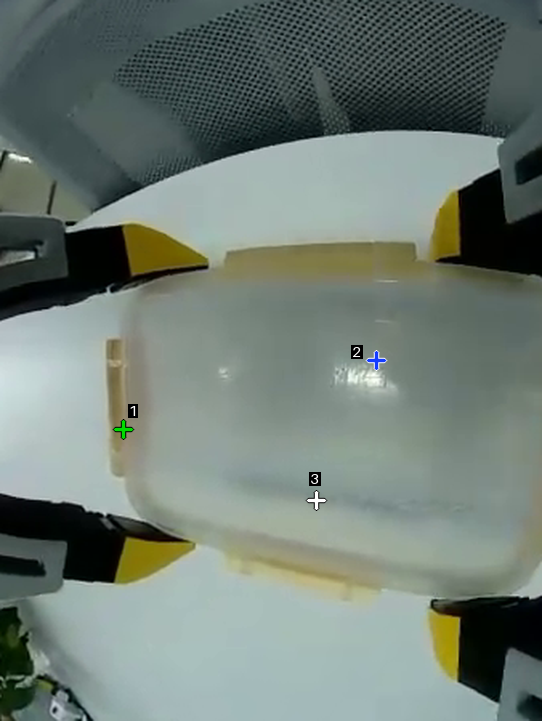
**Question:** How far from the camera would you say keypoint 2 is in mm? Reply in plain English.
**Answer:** I'd say 126 millimetres.

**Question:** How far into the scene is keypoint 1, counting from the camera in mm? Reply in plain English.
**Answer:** The depth is 164 millimetres.

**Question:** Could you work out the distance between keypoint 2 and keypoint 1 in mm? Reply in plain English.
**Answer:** Close to 128 millimetres.

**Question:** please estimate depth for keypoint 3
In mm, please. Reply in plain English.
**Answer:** That's 135 millimetres.

